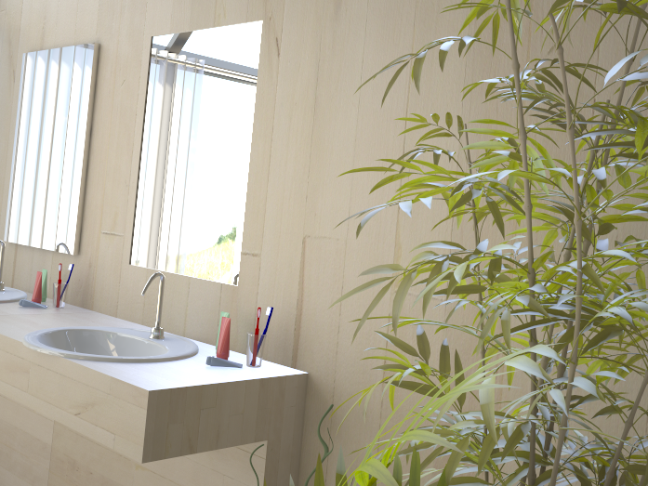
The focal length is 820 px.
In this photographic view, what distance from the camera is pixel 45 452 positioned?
10.7ft

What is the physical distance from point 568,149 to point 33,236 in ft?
8.47

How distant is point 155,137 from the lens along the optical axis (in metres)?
3.06

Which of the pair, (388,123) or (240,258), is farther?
(240,258)

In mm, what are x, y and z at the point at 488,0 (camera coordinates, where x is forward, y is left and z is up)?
(1343, -275, 406)

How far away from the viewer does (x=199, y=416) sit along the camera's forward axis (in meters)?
2.17

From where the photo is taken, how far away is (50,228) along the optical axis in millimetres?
3549

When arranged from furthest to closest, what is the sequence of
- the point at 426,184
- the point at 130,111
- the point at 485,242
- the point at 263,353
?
the point at 130,111
the point at 263,353
the point at 426,184
the point at 485,242

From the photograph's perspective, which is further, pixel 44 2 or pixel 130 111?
pixel 44 2

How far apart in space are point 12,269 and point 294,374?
198 cm

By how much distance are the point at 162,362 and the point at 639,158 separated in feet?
5.50

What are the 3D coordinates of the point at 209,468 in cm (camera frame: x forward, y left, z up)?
(252, 34, -67)

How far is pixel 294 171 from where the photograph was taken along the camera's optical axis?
2.50 metres

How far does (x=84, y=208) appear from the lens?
11.2 feet

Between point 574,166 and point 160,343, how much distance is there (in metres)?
1.84

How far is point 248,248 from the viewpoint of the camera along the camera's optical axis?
8.67 feet

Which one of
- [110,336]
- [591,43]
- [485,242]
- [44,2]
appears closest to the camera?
[485,242]

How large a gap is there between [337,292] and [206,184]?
0.73 metres

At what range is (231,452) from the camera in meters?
2.45

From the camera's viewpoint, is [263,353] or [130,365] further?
[263,353]

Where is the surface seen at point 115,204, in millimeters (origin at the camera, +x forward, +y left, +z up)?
(3230, 804, 150)

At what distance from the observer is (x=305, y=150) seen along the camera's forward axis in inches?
97.3

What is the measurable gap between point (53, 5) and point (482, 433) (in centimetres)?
311
